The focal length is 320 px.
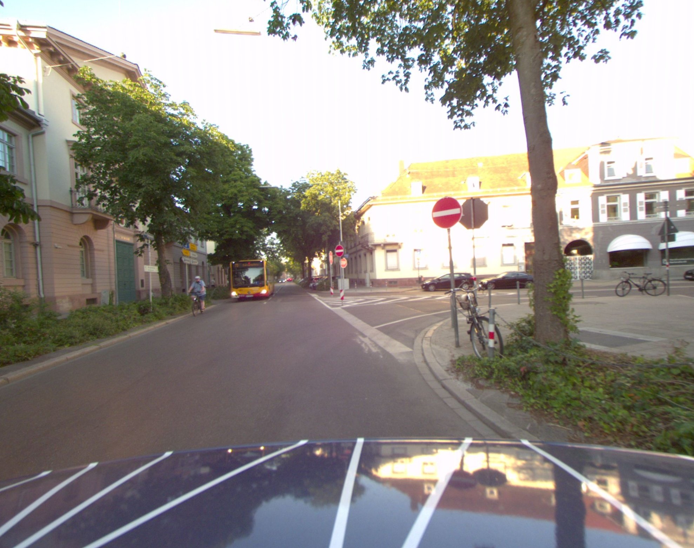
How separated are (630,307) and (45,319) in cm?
1912

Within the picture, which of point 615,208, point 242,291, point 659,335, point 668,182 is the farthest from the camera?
point 615,208

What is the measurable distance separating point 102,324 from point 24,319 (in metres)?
1.82

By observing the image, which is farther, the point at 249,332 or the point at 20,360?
the point at 249,332

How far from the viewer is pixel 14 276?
596 inches

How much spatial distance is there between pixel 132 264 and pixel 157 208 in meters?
12.9

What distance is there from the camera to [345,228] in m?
32.2

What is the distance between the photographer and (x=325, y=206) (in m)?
35.1

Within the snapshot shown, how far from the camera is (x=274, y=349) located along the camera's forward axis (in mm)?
7347

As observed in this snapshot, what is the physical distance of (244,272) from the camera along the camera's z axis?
23341mm

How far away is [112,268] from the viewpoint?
21284 mm

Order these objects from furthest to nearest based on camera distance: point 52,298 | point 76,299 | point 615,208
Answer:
point 615,208, point 76,299, point 52,298

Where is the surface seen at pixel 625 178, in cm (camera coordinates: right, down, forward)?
(2421, -828, 2683)

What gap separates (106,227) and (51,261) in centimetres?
423

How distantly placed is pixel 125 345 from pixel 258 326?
12.2 feet

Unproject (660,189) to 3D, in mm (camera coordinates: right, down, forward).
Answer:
(26916, -7256, 26310)

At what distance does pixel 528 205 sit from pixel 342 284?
1892 centimetres

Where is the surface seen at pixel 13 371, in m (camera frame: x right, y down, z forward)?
(-6.51, 1.92, 6.53)

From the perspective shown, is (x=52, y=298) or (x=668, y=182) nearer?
(x=52, y=298)

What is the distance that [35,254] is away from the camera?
15833 millimetres

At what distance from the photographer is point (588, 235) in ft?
90.3

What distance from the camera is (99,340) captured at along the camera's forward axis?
30.7 feet

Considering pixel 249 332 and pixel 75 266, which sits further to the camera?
pixel 75 266
